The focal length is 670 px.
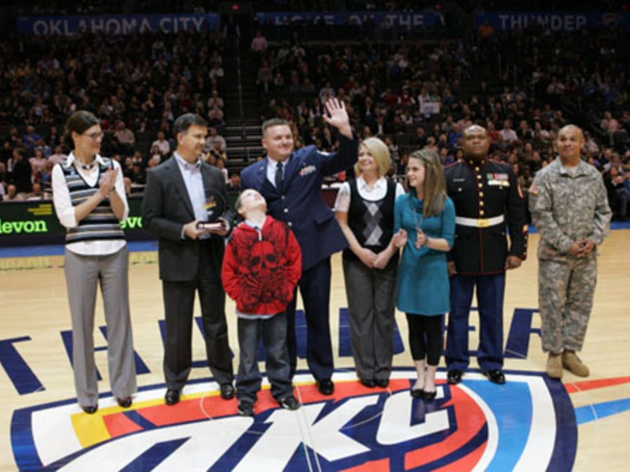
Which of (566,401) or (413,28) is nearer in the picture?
(566,401)

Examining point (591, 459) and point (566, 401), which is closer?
point (591, 459)

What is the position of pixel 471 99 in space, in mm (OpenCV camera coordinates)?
(4438, -3864, 19064)

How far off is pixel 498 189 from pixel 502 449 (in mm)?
1828

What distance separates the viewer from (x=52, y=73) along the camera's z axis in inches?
715

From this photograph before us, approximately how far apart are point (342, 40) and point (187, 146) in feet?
61.2

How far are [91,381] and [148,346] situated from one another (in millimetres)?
1520

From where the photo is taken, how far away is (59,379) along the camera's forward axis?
5.13 metres

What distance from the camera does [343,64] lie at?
66.0 feet

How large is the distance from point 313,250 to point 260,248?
1.38 ft

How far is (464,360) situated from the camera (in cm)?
489

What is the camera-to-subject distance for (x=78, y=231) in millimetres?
4327

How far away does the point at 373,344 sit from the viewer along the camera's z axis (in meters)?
4.84

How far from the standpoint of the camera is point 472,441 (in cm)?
389

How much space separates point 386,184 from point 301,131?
12.1 m

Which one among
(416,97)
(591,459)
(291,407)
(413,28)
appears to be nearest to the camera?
(591,459)

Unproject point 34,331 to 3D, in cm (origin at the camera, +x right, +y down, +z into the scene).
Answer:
(-272, 93, 644)

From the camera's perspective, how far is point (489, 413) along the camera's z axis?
4286mm

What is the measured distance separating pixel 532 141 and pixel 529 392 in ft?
44.5

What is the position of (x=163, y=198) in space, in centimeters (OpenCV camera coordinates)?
(-102, -25, 448)

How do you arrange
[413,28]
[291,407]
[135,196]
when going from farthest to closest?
[413,28]
[135,196]
[291,407]

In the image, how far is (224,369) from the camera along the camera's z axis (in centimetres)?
469
